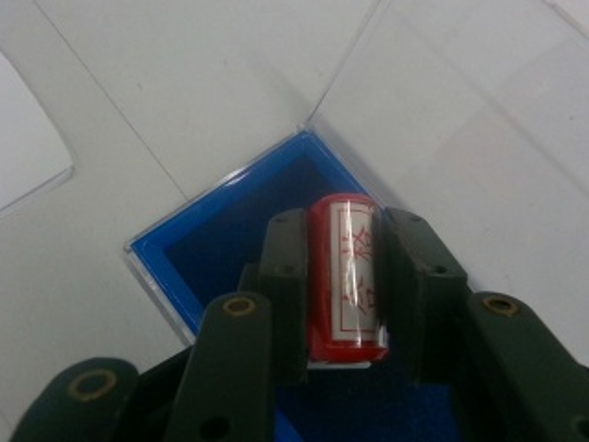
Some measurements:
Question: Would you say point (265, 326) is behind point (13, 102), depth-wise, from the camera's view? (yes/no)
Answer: no

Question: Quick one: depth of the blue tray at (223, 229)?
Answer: 14.7 cm

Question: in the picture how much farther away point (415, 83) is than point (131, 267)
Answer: 4.2 cm

